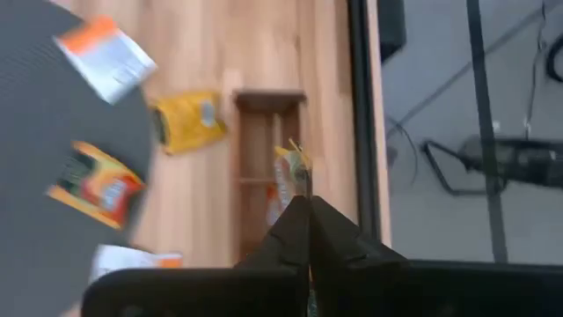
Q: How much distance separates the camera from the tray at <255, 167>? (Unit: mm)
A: The depth is 315 mm.
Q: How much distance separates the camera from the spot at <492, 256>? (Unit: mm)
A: The depth is 1291 mm.
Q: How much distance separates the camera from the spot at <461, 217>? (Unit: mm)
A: The depth is 1287 mm.
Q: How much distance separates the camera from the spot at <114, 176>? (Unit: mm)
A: The depth is 281 mm.
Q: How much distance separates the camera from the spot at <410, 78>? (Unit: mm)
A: The depth is 1296 mm.
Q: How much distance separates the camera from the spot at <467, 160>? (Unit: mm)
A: The depth is 1009 mm.
